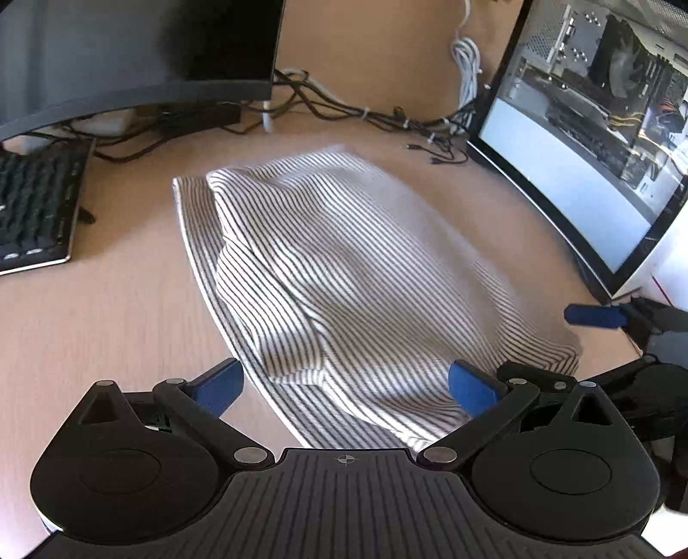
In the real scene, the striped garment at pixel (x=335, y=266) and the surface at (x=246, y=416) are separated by 9.9 cm, point to point.
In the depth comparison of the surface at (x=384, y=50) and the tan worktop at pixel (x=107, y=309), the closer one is the tan worktop at pixel (x=107, y=309).
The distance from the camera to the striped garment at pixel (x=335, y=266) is 19.2 cm.
